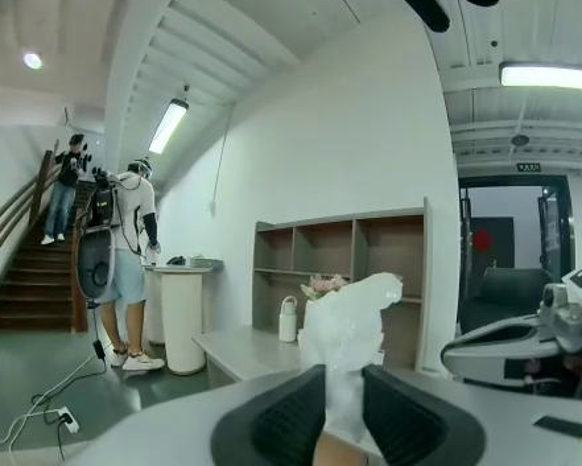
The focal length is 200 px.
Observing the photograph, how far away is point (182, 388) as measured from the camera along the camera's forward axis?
39.08 inches

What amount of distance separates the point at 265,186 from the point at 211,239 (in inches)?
32.30

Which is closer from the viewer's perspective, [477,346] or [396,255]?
[477,346]

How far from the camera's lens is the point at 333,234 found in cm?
89.6

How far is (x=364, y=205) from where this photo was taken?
0.805 m

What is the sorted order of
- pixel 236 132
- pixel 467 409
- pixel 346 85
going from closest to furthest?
pixel 467 409 < pixel 346 85 < pixel 236 132

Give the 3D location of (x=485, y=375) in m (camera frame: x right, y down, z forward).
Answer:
(0.150, 0.112, 0.084)

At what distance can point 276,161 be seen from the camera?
1312 millimetres

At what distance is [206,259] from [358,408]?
1631 millimetres

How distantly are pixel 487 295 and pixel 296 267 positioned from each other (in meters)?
0.873

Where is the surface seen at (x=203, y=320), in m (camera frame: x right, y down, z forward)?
(-0.877, 0.807, 1.815)

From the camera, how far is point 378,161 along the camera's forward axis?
795 millimetres

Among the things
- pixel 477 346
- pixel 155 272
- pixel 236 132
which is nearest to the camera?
pixel 477 346

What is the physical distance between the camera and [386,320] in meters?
0.649

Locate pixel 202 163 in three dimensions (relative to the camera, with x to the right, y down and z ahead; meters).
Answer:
(-1.075, -0.849, 2.406)

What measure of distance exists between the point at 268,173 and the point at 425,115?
3.189 feet

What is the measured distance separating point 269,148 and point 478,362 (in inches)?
59.52

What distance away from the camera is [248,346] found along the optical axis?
0.792 m

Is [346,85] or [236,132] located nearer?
[346,85]

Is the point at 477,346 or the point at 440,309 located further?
the point at 440,309

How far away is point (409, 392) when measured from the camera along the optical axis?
0.056m

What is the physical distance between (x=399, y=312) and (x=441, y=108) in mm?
858

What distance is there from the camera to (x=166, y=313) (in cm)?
124.2
